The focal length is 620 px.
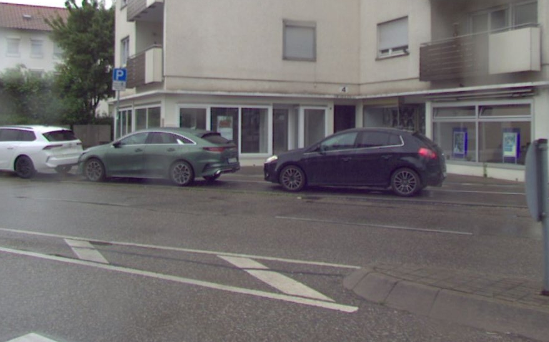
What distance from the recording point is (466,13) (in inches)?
842

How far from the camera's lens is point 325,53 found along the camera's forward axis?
2414 centimetres

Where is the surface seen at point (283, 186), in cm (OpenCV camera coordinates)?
(20, 34, 1462)

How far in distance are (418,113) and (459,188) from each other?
9.21 metres

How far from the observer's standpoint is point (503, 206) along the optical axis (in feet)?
38.0

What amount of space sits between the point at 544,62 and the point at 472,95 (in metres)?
2.76

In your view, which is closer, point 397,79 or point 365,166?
point 365,166

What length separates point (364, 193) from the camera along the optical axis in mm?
13514

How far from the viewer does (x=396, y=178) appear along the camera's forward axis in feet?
44.8

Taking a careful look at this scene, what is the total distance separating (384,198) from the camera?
12.6 metres

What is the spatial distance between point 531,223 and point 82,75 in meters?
27.8

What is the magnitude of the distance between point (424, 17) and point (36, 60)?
40524mm

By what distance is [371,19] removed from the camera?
23.9 metres

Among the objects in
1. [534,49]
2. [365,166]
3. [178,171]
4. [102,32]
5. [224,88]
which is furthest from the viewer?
[102,32]

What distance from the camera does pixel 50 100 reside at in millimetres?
34840

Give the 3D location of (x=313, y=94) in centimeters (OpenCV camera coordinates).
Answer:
(150, -288, 2398)

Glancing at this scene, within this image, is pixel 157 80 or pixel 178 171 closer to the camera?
pixel 178 171

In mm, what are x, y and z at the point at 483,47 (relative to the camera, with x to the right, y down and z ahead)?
(6115, -3501, 18129)

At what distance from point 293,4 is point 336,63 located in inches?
113

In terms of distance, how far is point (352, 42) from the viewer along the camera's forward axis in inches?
970

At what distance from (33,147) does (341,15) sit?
12884mm

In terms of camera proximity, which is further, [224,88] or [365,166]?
[224,88]

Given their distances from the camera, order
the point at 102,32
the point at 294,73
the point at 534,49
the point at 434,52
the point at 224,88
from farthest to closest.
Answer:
1. the point at 102,32
2. the point at 294,73
3. the point at 224,88
4. the point at 434,52
5. the point at 534,49
